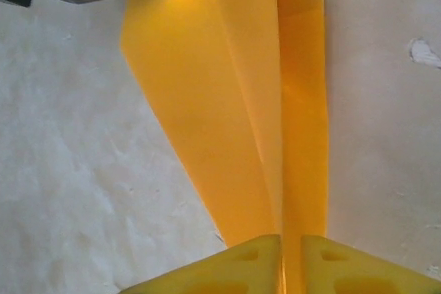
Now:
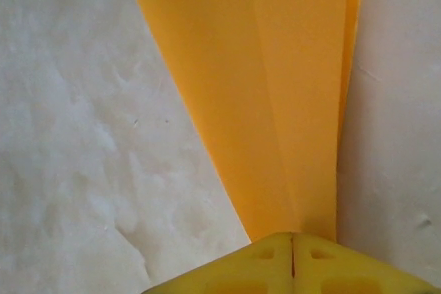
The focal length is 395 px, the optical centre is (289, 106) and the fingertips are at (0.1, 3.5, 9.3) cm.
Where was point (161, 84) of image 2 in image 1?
[153, 158]
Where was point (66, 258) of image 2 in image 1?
out of view
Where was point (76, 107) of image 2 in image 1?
[79, 173]
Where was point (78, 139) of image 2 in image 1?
[81, 202]
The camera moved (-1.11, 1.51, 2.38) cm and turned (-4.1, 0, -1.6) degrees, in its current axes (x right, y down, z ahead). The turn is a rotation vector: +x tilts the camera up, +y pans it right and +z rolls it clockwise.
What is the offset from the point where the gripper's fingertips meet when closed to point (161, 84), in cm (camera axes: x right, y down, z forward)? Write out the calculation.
In image 1: (153, 158)
Lens distortion: small
Without the rotation = (153, 158) rotated by (4.1, 0, 1.6) degrees = (153, 126)
Disparity in y = 126 - 84 = 42 px
Pixels from centre = 126 - 106 = 20 px
Depth = (focal length * move down - pixels from centre * move ahead) / disparity = (395 * 1.51 - 20 * 2.38) / 42 = (596.45 - 47.6) / 42 = 548.85 / 42 = 13.1 cm
Right of the camera = (x - centre x) * depth / focal length = (161 - 289) * 13.1 / 395 = -4.2 cm
Down from the camera = (y - centre y) * depth / focal length = (84 - 106) * 13.1 / 395 = -0.7 cm
Offset = (right, down, depth) - fingertips = (-4.2, -0.7, 13.1) - (0.1, 3.5, 9.3) = (-4.3, -4.2, 3.8) cm
Between the fingers? no
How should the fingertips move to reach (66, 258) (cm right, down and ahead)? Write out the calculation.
In image 1: out of view, so can't triangulate
Depth ~ 15.8 cm
Right of the camera = (x - centre x) * depth / focal length = (66 - 289) * 15.8 / 395 = -8.9 cm
Down from the camera = (y - centre y) * depth / focal length = (258 - 106) * 15.8 / 395 = 6.1 cm
Offset = (right, down, depth) - fingertips = (-8.9, 6.1, 15.8) - (0.1, 3.5, 9.3) = (-9.0, 2.6, 6.5) cm
Between the fingers? no
